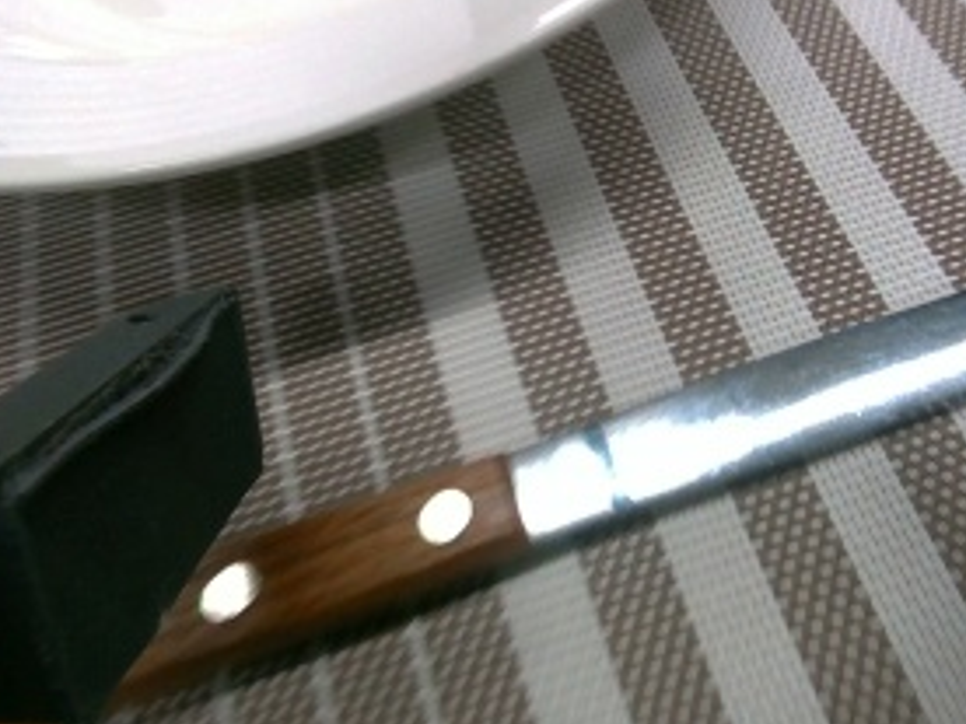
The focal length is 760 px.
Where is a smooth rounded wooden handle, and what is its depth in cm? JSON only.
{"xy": [337, 568], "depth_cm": 9.7}
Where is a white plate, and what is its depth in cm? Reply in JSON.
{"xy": [89, 43], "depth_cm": 14.3}
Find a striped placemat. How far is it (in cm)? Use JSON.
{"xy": [904, 99], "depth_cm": 13.5}
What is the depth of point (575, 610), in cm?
9.9
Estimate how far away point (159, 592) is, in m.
0.07
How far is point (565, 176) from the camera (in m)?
0.13
